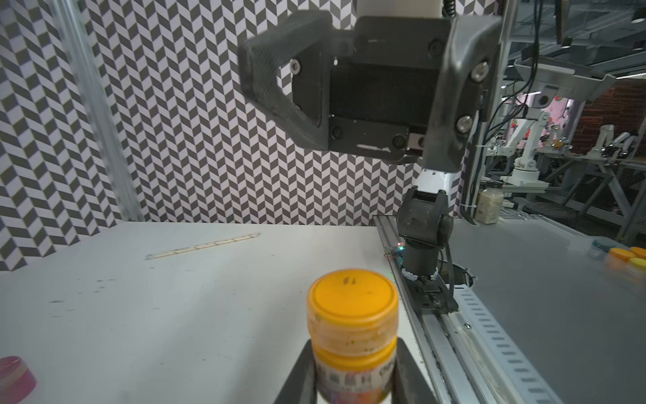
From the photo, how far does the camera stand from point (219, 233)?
565mm

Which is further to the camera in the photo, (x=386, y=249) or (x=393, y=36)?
(x=386, y=249)

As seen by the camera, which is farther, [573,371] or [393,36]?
[573,371]

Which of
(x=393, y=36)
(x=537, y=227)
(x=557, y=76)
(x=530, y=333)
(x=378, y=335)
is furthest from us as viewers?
(x=537, y=227)

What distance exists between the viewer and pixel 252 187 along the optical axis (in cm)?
65.7

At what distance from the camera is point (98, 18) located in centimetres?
50.7

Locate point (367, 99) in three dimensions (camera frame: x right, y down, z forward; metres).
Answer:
(0.015, -0.066, 0.134)

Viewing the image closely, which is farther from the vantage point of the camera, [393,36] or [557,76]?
[557,76]

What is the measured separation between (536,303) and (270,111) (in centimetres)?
47.0

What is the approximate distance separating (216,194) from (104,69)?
0.356 meters

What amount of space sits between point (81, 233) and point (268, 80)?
74.8cm

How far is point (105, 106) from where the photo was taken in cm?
56.0

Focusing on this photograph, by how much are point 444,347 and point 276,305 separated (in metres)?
0.241

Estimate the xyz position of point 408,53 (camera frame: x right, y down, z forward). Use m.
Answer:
(0.035, -0.082, 0.121)

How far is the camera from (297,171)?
2.121ft

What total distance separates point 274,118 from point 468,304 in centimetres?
38.7

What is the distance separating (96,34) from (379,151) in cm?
77.8

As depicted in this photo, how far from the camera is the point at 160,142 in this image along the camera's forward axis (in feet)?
1.981

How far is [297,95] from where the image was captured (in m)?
0.131

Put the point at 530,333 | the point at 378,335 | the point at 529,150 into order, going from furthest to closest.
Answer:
the point at 529,150, the point at 530,333, the point at 378,335

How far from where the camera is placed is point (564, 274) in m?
0.441

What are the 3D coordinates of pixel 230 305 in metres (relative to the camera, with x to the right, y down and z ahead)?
(-0.173, 0.128, 0.346)

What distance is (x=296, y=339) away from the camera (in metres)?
0.296
